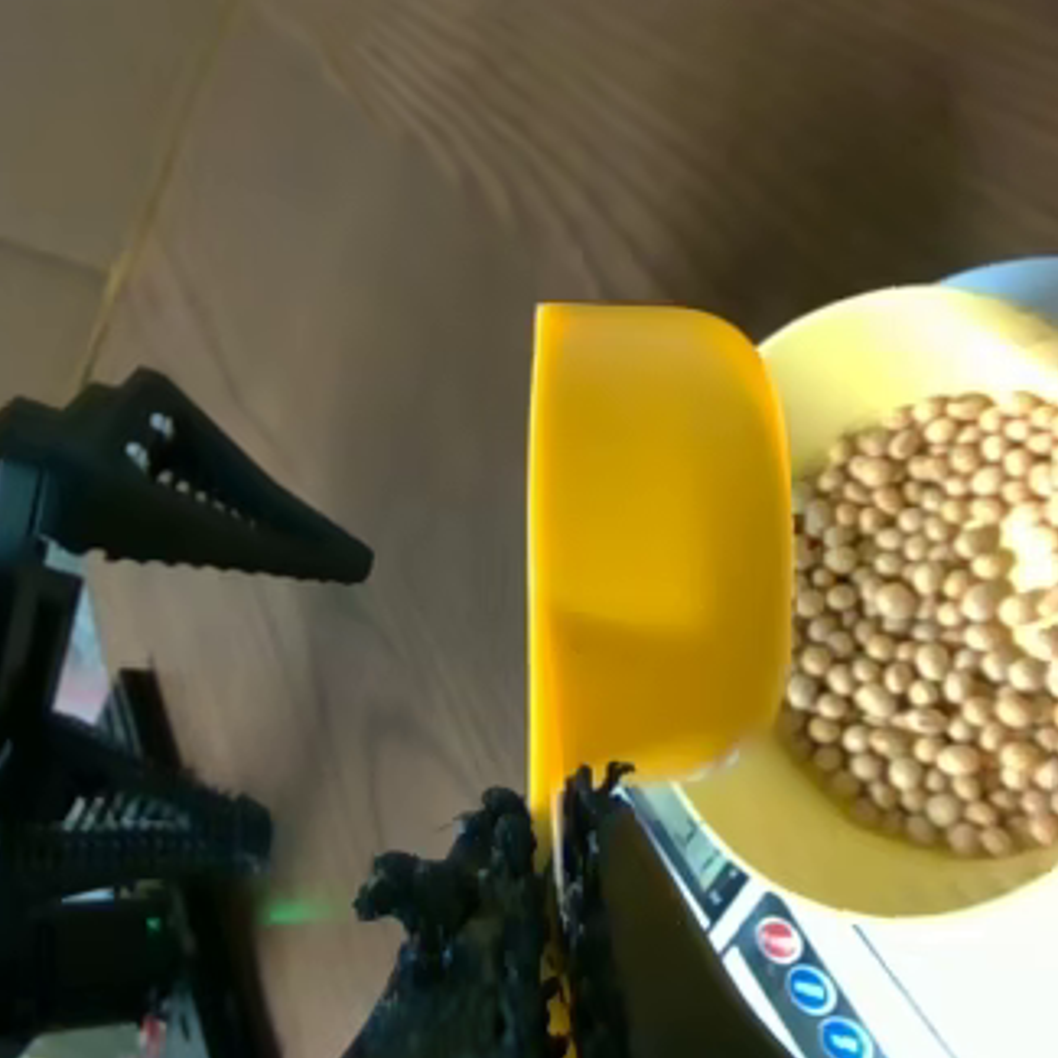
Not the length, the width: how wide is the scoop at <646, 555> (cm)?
3.1 centimetres.
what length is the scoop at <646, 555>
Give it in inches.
2.3 inches.
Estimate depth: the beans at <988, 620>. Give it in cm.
21.1 centimetres.
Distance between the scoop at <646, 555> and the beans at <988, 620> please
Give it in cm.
12.2 centimetres.
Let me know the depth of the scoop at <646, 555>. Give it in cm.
12.0 centimetres.
